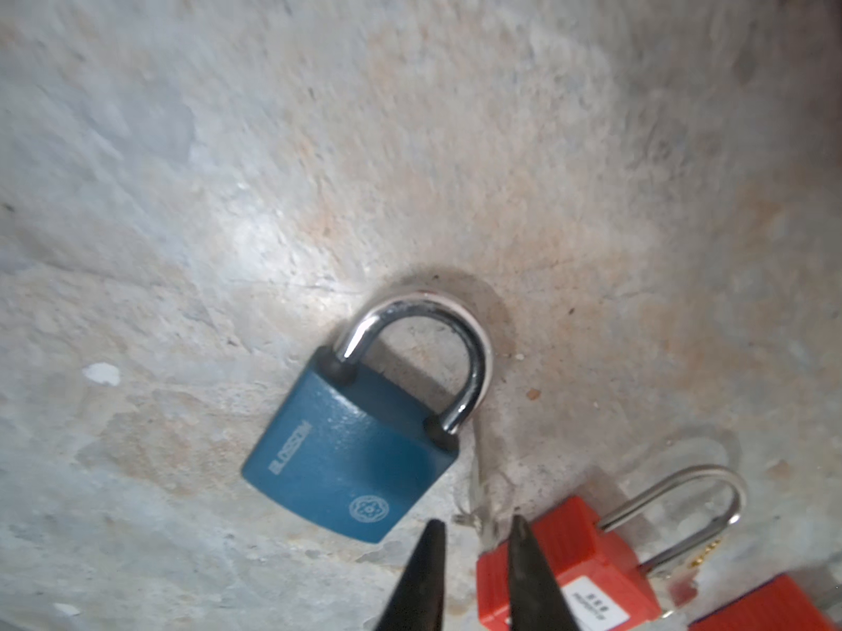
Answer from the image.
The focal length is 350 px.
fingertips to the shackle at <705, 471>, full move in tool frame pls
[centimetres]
right by 7.4 cm, up by 0.5 cm, forward by 1.7 cm
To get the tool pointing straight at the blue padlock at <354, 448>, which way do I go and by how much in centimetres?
left by 2.6 cm, up by 2.6 cm
